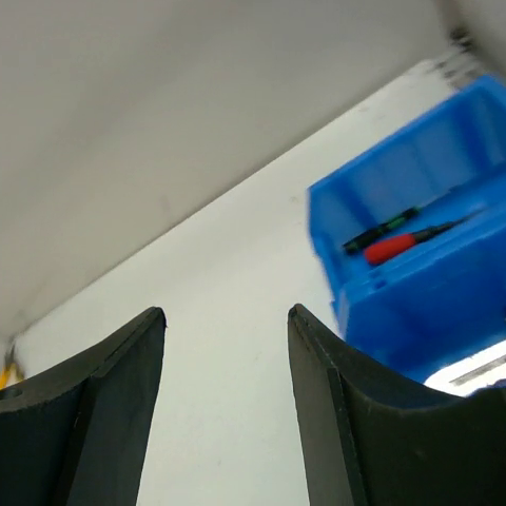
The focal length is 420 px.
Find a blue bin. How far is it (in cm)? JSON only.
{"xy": [424, 310], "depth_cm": 36.6}
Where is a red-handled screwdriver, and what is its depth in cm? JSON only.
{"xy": [384, 250], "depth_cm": 46.2}
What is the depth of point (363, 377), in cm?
7.9
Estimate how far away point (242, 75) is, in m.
0.61
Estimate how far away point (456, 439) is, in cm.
3.8
